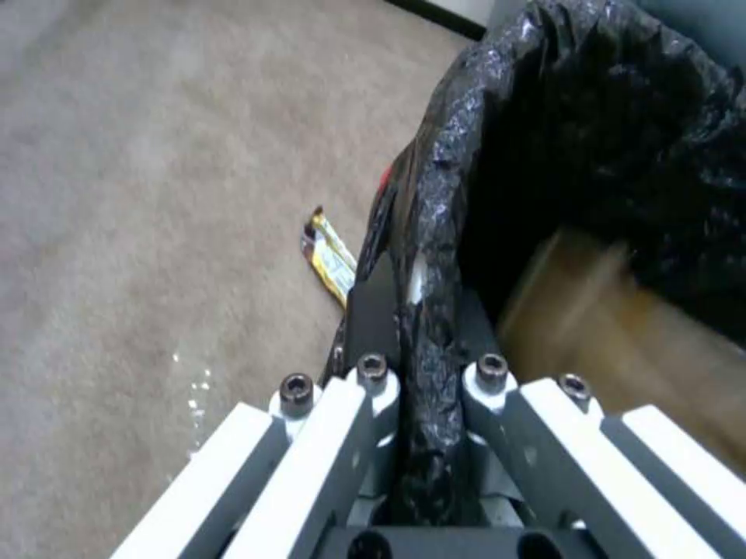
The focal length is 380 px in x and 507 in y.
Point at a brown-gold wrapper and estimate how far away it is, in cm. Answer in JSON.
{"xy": [331, 256], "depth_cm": 55.6}
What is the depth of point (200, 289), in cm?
47.4
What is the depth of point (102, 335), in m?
0.402
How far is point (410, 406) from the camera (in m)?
0.094
